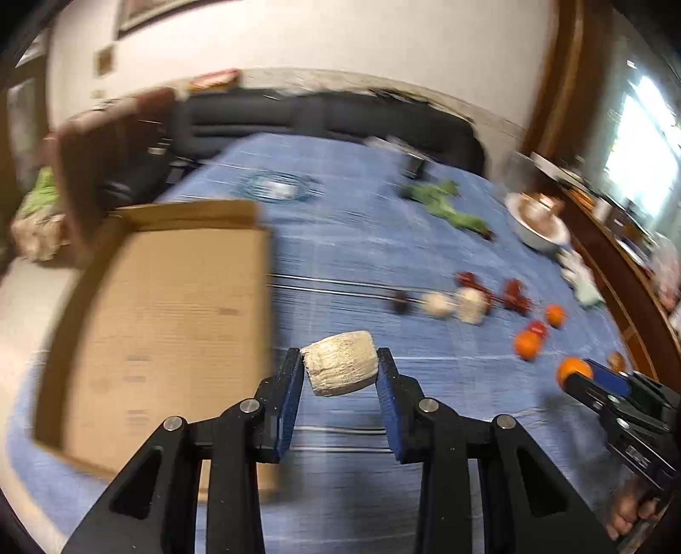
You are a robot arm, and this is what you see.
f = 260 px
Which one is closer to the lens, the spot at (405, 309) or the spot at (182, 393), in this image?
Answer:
It's the spot at (182, 393).
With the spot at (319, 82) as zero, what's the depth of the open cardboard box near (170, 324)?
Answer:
I'd say -950 mm.
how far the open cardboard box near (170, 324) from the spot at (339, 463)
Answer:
187 mm
